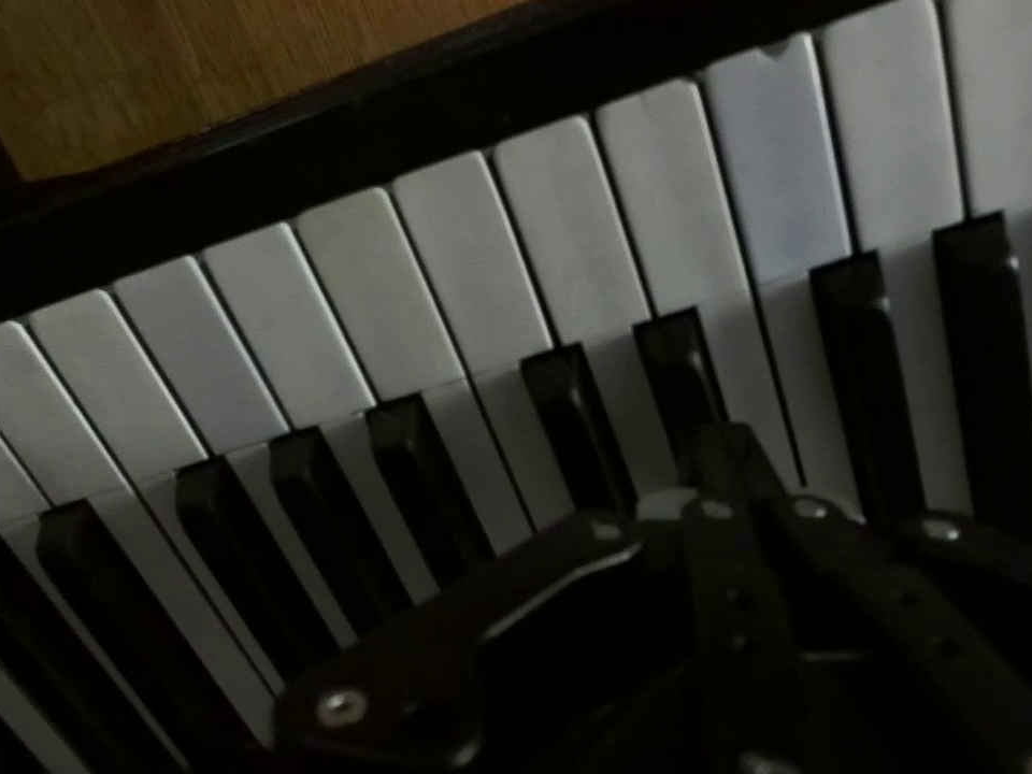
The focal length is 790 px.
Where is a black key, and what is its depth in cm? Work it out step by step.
Pixel: (683, 360)
Endpoints: (652, 394), (713, 377)
Size in the image = √((713 − 652)² + (394 − 377)²) = 63 px
Real size ≈ 1.4 cm
Distance from the camera = focal length × real size / size in the image = 790 × 1.4 / 63 = 17.6 cm
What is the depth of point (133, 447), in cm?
19.8
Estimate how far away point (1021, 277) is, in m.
0.173
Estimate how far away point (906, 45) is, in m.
0.155
